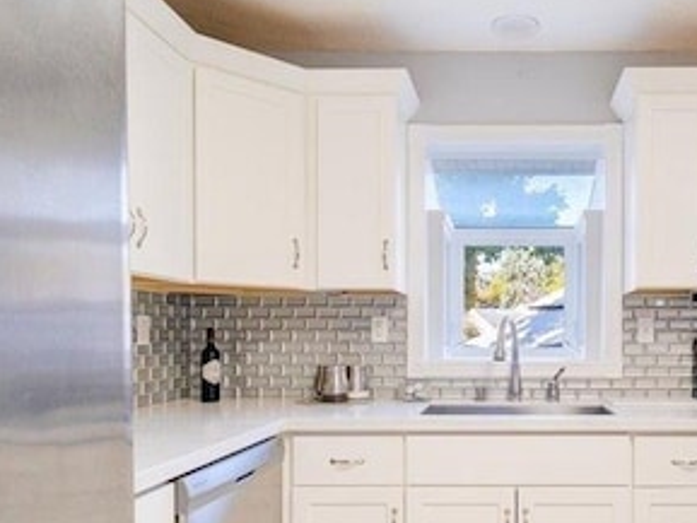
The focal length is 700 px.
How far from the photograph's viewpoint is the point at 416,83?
10.3 feet

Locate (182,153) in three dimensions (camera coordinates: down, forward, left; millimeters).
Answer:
(-341, 2567, 510)

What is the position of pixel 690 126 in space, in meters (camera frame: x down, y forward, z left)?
(-0.53, 2.56, -1.31)

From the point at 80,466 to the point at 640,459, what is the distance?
1.80 metres

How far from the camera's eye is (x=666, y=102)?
258 centimetres

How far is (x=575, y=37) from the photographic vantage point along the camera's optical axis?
2843 mm

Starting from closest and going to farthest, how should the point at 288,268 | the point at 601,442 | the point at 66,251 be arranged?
the point at 66,251 < the point at 601,442 < the point at 288,268

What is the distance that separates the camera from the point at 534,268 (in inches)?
122

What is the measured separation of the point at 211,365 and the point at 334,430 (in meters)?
0.83

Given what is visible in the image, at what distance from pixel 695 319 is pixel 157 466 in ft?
7.23

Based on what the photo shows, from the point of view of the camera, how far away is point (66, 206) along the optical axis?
108 centimetres

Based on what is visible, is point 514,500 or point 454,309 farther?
point 454,309

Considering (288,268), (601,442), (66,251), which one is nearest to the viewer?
(66,251)

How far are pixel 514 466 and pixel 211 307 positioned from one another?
156cm

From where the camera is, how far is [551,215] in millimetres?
3091

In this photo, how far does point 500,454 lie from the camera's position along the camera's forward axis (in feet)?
7.61

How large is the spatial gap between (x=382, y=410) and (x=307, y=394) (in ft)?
1.71

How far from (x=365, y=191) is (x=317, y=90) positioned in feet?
1.39

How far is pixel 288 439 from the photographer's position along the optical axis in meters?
2.48

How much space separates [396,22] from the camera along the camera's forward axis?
9.49ft

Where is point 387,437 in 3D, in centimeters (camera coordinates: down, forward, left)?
(61, 243, -14)

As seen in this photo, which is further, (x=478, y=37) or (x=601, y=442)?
(x=478, y=37)
